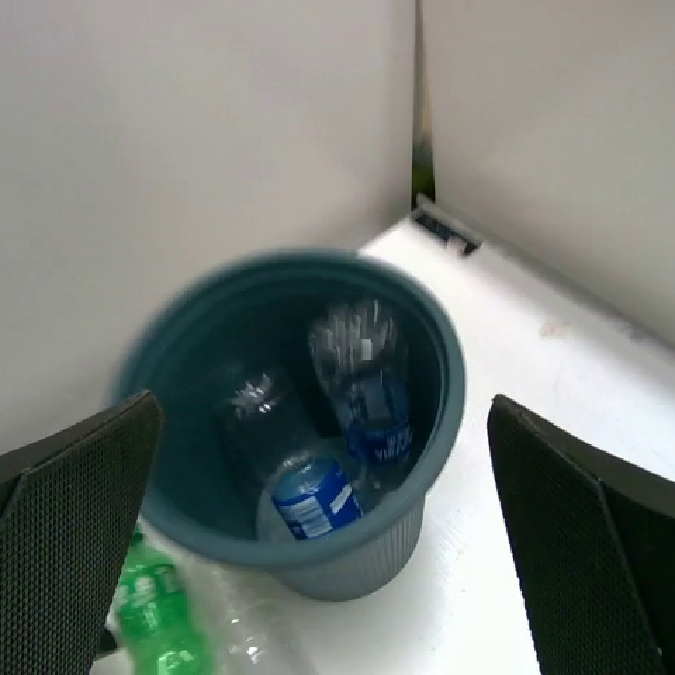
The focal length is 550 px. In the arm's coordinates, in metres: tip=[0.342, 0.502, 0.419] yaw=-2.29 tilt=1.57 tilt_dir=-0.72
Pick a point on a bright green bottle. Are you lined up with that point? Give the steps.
Bright green bottle: pixel (165, 646)
Going straight down, the gripper lands at: (408, 664)
Offset right in the image ≈ -0.194 m
Offset up in the image ≈ 0.008 m
Image right, in the arm's axes = (cos(yaw), sin(yaw)) = (cos(-2.29), sin(-2.29)) = (-0.659, -0.752)
Image up, in the arm's axes = (-sin(yaw), cos(yaw)) = (0.752, -0.659)
Move = offset right * image right + offset up * image up = -0.194 * (-0.659, -0.752) + 0.008 * (0.752, -0.659) = (0.134, 0.141) m
Goal = tip + move = (0.342, 0.502) + (0.134, 0.141) = (0.476, 0.643) m
Length of the move = sqrt(0.134^2 + 0.141^2) = 0.195 m
Lined up (within 0.02 m)? 0.195 >= 0.02, so no
